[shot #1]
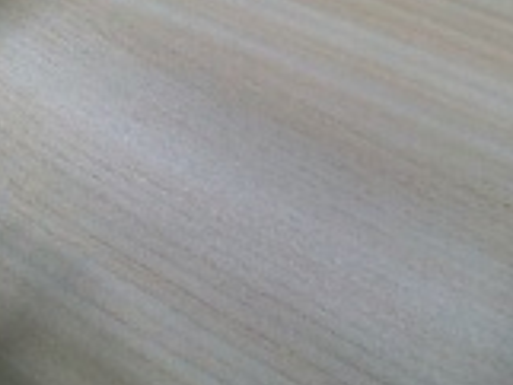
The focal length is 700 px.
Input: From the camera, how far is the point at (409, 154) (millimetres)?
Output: approximately 116 millimetres
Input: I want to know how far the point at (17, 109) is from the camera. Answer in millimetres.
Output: approximately 117 millimetres
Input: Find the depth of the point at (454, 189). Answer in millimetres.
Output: approximately 113 millimetres
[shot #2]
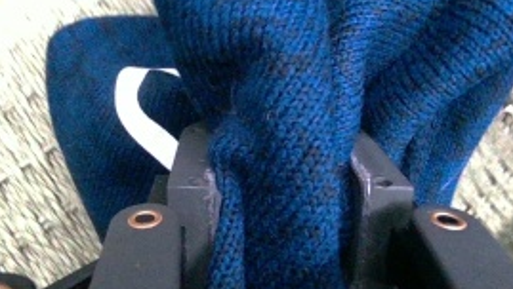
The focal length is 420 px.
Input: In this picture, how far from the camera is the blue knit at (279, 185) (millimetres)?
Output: approximately 77 millimetres
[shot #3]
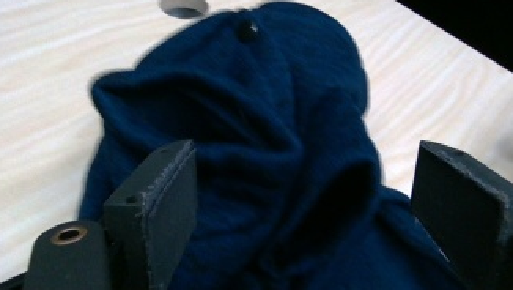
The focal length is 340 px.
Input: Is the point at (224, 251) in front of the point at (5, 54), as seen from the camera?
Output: yes
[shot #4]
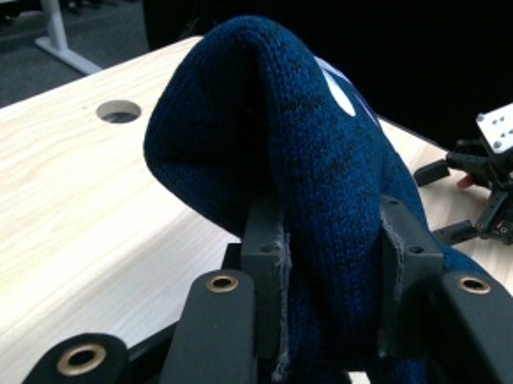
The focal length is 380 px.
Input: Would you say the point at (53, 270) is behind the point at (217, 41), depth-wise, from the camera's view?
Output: yes
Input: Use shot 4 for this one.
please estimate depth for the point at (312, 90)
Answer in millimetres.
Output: approximately 85 millimetres
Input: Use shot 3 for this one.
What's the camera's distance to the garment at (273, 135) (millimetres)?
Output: approximately 160 millimetres
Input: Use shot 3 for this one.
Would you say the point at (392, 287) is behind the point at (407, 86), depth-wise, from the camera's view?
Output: no
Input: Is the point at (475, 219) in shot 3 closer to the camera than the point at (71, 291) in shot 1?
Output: yes
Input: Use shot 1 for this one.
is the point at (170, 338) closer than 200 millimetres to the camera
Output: yes
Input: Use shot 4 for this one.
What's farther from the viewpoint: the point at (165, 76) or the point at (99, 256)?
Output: the point at (165, 76)
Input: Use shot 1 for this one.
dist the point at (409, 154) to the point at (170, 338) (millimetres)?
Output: approximately 49 millimetres
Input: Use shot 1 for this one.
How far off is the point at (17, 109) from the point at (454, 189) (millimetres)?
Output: approximately 74 millimetres
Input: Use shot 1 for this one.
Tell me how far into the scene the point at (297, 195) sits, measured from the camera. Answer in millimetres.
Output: approximately 112 millimetres
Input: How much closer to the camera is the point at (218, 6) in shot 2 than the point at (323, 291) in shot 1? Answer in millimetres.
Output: 29 millimetres
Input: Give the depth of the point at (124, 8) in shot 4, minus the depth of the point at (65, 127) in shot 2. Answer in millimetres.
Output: 2119 millimetres
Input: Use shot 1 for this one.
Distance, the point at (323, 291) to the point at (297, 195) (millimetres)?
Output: approximately 16 millimetres
